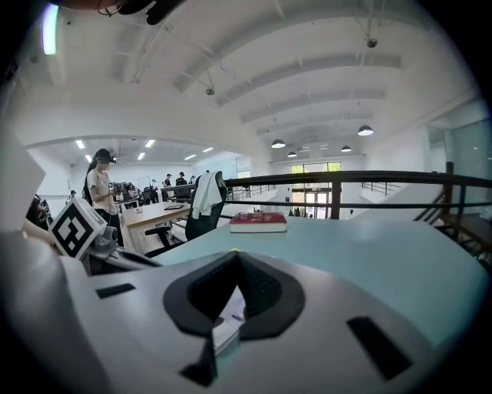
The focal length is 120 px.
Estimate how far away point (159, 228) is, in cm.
95.0
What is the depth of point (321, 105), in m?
3.08
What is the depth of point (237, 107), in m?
3.63
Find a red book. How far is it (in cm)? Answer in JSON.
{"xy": [272, 222], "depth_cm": 52.5}
